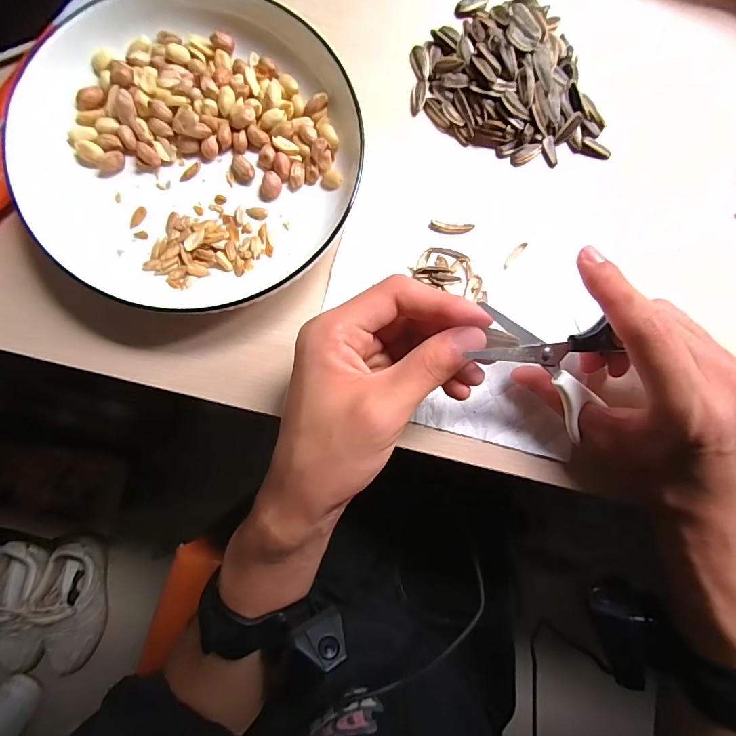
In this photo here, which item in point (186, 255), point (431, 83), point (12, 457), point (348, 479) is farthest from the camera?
point (12, 457)

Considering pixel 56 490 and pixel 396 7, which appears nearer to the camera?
pixel 396 7

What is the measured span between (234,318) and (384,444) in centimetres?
12.7

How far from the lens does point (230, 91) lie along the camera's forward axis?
0.734 feet

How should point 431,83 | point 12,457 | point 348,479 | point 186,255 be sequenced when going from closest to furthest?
point 348,479 → point 186,255 → point 431,83 → point 12,457

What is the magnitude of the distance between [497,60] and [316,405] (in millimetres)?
232

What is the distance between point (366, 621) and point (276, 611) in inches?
7.06

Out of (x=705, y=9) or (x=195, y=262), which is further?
(x=705, y=9)

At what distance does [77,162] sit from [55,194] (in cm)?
2.6

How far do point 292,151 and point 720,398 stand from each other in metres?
0.249

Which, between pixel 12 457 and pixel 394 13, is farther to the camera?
pixel 12 457

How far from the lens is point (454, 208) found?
0.251 metres

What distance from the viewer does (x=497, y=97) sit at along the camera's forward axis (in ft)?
0.787

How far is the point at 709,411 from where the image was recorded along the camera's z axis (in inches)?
6.50

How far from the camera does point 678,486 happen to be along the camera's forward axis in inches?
7.64

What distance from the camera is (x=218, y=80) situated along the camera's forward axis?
225 millimetres

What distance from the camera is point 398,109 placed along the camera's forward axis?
0.251m

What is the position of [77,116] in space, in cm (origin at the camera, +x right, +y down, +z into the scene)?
(-16.8, -14.5, 22.5)

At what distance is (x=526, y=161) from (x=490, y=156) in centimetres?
2.3

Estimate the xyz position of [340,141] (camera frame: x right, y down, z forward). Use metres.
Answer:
(-0.016, -0.133, 0.230)

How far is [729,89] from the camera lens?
0.266 metres

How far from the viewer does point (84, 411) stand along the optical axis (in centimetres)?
78.0

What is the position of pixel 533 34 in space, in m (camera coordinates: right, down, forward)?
(0.098, -0.199, 0.233)
